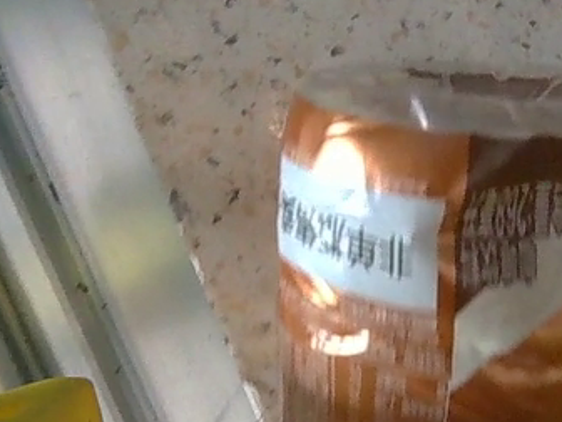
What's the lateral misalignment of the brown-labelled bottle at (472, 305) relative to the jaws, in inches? right by 0.4 in
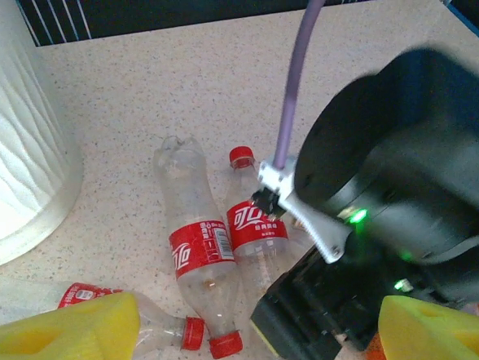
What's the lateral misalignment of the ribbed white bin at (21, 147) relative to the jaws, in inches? left by 7.4 in
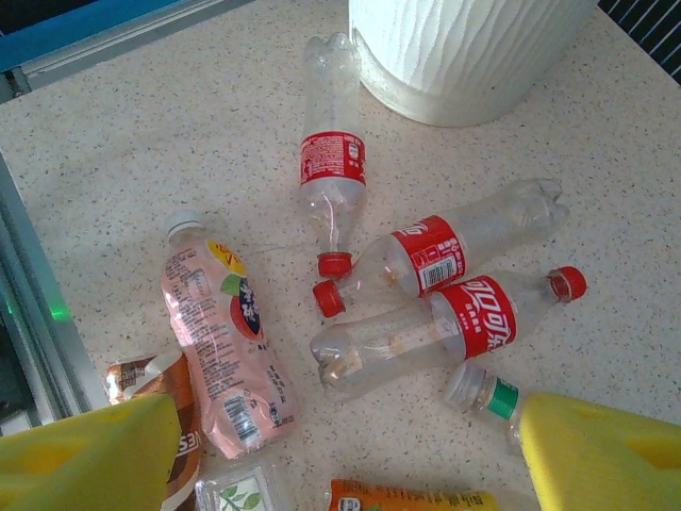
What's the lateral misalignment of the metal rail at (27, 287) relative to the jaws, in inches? left by 12.0 in
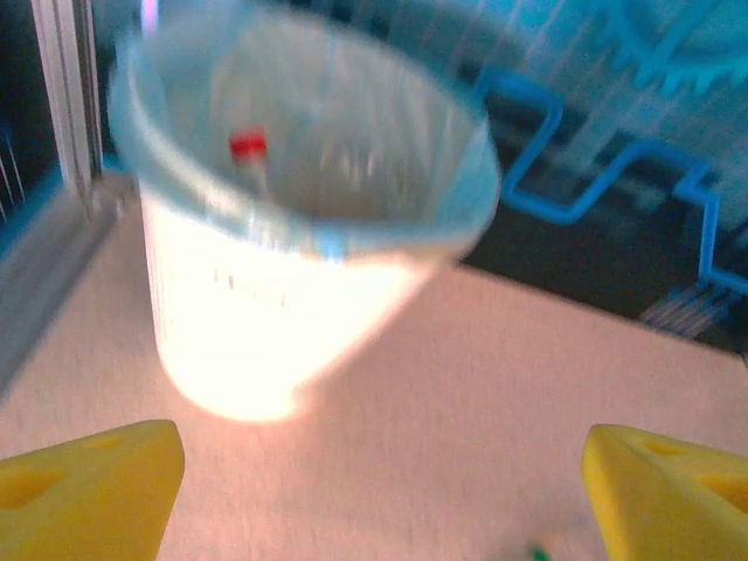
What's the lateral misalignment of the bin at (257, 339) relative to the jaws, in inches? left by 3.5 in
